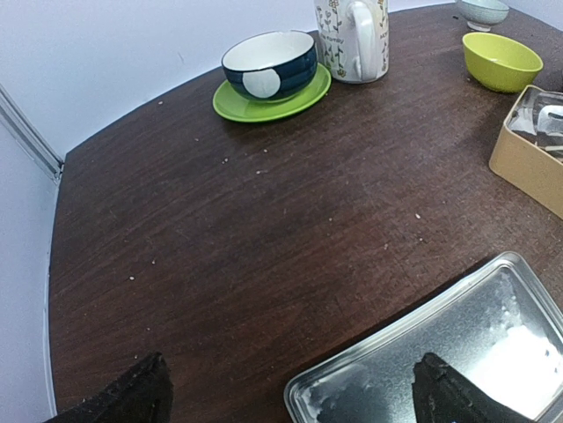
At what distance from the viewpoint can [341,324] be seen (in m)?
0.19

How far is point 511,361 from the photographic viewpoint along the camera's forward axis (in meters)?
0.14

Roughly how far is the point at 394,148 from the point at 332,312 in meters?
0.17

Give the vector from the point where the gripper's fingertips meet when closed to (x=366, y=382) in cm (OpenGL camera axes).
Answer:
(4.7, -4.8, -6.8)

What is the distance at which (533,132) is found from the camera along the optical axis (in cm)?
24.4

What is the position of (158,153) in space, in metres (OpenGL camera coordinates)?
(-0.163, 0.083, -0.341)

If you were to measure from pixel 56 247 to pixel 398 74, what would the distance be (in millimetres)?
494

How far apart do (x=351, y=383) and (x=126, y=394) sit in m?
0.14

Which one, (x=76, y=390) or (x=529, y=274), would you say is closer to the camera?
(x=529, y=274)

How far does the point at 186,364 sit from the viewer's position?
0.19 metres

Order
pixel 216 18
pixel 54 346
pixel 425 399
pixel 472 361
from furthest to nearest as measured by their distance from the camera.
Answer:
pixel 216 18, pixel 54 346, pixel 472 361, pixel 425 399

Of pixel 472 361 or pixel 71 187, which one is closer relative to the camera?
pixel 472 361

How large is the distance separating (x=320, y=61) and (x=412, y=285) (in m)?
0.32

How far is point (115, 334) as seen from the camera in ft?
0.70

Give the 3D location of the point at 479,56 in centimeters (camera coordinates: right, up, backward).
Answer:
(22.5, 19.2, -26.3)

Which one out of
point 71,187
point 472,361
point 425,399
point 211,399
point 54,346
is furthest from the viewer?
point 71,187

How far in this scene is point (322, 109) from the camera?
323 millimetres

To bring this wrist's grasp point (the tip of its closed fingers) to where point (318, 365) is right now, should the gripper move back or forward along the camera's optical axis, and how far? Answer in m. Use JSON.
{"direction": "forward", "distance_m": 0.076}

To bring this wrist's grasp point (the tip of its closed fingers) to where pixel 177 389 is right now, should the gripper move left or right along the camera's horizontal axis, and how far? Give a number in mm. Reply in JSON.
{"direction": "left", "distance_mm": 82}

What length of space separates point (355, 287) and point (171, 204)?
0.646 feet

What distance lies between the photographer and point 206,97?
39.7cm

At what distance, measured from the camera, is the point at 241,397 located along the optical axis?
0.17 m

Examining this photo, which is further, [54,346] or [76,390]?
[54,346]

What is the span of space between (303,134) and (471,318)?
23.4 centimetres

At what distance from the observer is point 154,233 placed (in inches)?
10.48

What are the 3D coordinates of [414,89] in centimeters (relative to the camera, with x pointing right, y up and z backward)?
(15.5, 16.1, -31.9)

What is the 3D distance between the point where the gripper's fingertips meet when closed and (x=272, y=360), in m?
0.10
